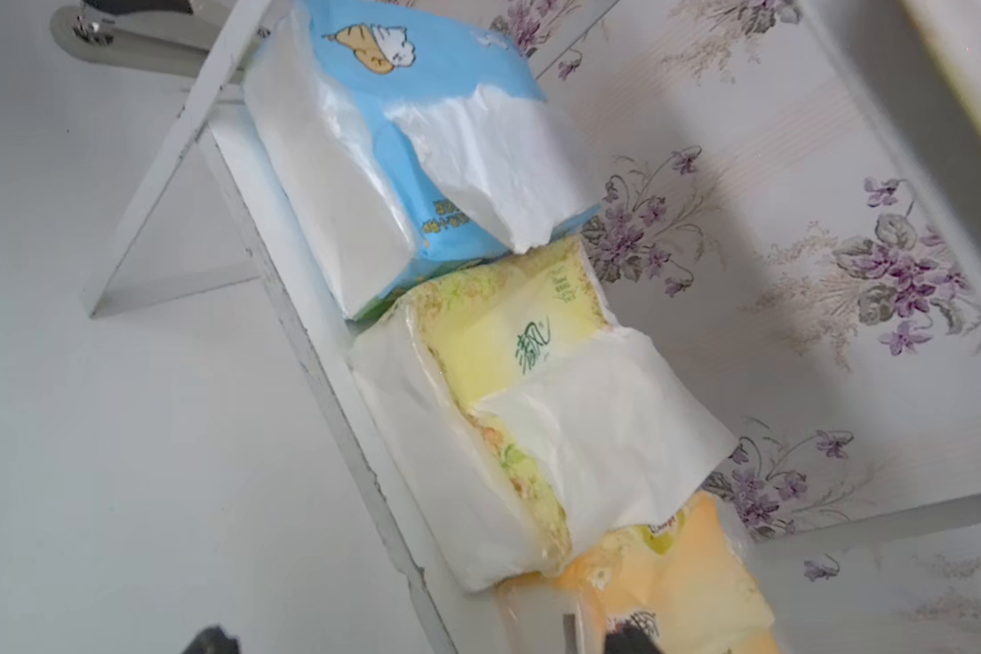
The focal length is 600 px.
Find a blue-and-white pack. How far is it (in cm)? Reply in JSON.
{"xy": [426, 156], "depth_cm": 20.1}
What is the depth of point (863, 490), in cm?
44.8
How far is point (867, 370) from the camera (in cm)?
43.8
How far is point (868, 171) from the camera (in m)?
0.42
